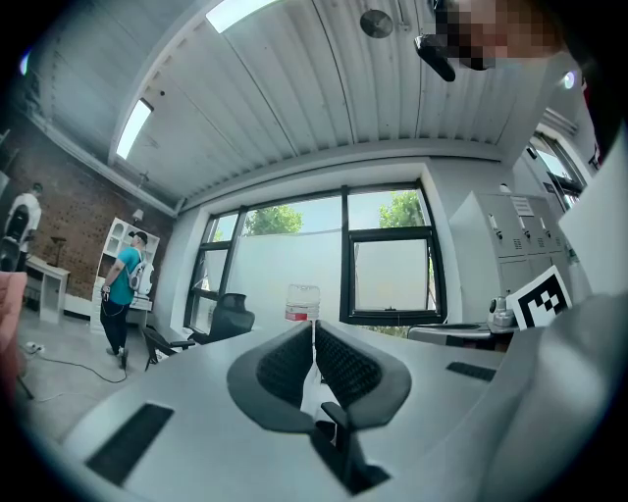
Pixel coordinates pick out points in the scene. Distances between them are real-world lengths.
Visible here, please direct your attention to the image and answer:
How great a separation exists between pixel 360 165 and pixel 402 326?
1891mm

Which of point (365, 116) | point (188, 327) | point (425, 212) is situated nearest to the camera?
point (365, 116)

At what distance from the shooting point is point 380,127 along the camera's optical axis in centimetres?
142.4

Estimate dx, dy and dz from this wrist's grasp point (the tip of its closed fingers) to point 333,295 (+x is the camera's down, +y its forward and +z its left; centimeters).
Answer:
(46.5, 154.4, -20.9)

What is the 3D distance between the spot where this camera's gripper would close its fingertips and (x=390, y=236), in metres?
1.750

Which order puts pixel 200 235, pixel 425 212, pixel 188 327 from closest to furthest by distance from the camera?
pixel 425 212
pixel 188 327
pixel 200 235

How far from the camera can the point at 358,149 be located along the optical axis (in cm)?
162.4

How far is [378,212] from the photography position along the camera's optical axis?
1821mm

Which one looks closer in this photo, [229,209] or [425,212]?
[425,212]

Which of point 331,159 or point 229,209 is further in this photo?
point 229,209

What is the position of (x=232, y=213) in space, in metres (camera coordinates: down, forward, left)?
(-0.789, 2.842, 1.729)

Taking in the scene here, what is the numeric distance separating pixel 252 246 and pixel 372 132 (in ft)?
7.780

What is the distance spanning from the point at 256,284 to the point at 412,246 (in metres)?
2.137

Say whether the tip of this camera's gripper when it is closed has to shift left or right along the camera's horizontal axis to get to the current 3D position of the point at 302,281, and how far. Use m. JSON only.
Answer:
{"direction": "left", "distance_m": 0.153}

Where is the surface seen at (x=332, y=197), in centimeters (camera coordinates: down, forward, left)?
(-78.7, 211.2, -26.5)

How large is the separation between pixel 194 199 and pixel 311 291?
353.6 cm

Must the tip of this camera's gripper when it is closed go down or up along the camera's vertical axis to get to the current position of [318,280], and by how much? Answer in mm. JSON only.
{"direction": "down", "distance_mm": 315}

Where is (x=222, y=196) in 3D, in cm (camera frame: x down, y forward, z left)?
(-105.6, 252.9, 179.1)

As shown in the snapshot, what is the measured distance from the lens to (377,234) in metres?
1.653

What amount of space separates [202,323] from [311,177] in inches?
130.85

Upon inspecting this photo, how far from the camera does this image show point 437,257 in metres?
1.313

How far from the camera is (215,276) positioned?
2537 millimetres

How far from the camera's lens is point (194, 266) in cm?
267.1

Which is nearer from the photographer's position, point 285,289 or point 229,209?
point 285,289

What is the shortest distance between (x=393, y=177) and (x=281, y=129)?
1.597m

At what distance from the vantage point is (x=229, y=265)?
226.1 cm

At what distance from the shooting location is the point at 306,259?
6.304 feet
